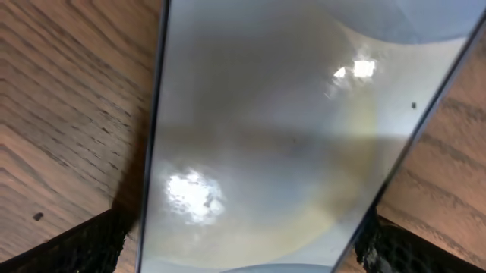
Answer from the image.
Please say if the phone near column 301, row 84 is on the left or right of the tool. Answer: Easy: right.
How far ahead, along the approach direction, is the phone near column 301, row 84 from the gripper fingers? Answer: The phone near column 301, row 84: 0.6 cm.
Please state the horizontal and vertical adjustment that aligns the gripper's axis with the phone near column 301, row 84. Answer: Move 1.9 cm right and 5.3 cm up.
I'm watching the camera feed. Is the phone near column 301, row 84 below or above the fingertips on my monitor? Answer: In the 2D image, the phone near column 301, row 84 is above the fingertips.
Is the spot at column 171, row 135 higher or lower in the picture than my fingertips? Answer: The spot at column 171, row 135 is higher in the picture.
